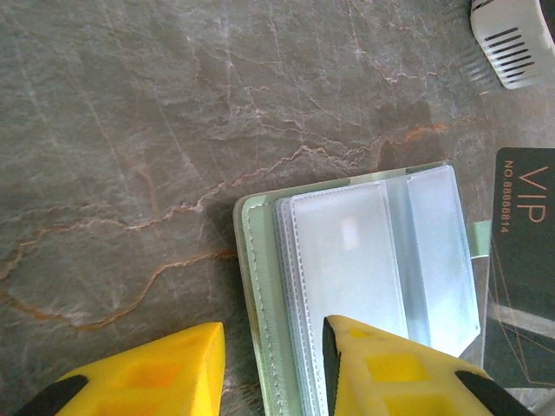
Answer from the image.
Q1. Say how far the spot at (97,64) is from the spot at (377,353). [centimeters] Just the number.
A1. 9.3

Q2. At what distance from the camera does the spot at (377,353) appear (centimeters)? Just the number.
A2. 7.0

Q3. Guess how far the spot at (334,185) is from the lens. [centimeters] Just the number.
A3. 12.8

Q4. Along the viewing direction, how far away is the spot at (466,263) (centimeters)? Just the number.
A4. 18.6

Q5. which of the spot at (416,224) and the spot at (91,68) does the camera see from farther away
A5. spot at (416,224)

Q6. Tell me how far into the scene the spot at (131,314) sits, measured from the camera. [centimeters] Just the number.
A6. 8.4

